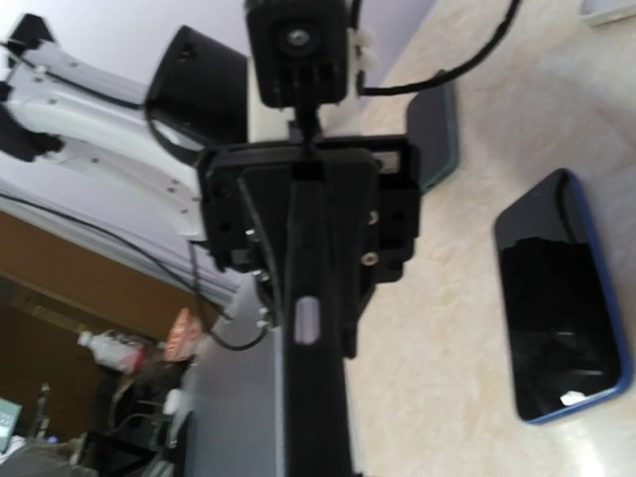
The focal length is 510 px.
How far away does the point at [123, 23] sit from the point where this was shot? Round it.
Around 25 in.
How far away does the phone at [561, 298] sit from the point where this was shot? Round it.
Around 10 in.
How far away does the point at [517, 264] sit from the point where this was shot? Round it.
Around 12 in.
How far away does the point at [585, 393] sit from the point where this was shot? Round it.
Around 9 in.
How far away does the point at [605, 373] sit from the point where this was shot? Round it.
Around 8 in.
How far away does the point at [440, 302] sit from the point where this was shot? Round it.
Around 15 in.
